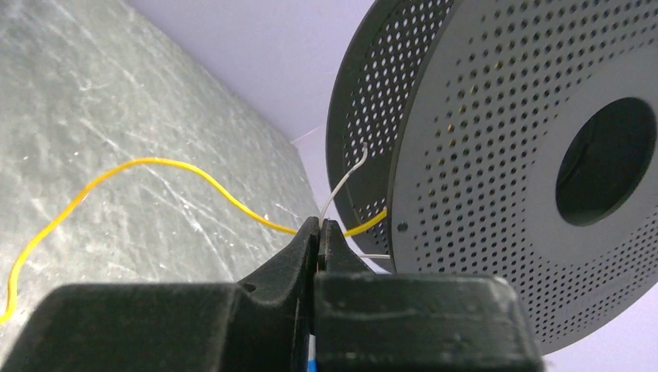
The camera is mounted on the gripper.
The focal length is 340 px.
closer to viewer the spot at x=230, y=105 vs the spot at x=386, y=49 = the spot at x=386, y=49
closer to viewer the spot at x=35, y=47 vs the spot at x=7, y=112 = the spot at x=7, y=112
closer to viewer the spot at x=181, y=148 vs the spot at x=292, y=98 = the spot at x=181, y=148
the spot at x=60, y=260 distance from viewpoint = 25.5cm
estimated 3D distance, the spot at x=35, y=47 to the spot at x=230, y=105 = 37.3cm
